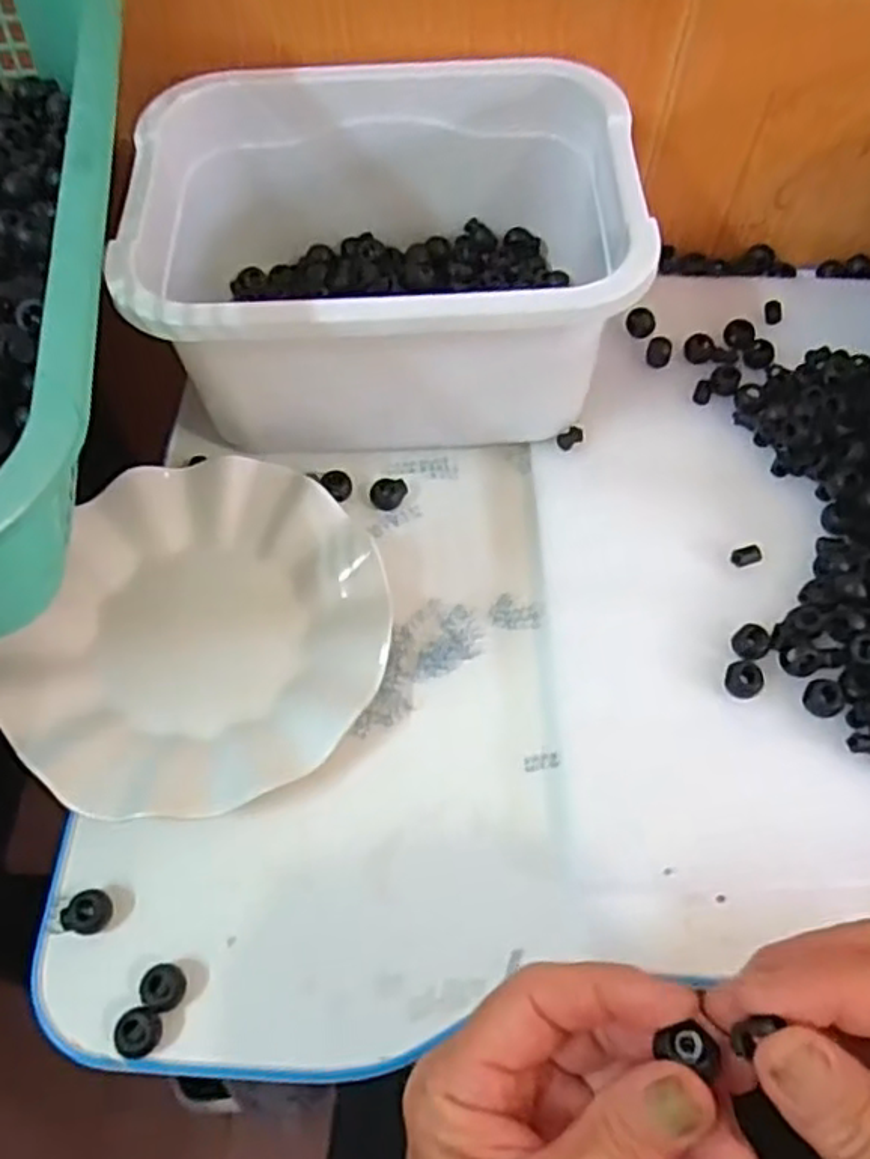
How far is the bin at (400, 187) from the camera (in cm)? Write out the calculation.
Edge pixels: (104, 262), (659, 262)
Real size ≈ 29.9 cm
Apparent size = 659 - 104 = 555 px
Focal length ≈ 870 px
Depth = focal length · real size / apparent size = 870 · 29.9 / 555 = 46.9 cm
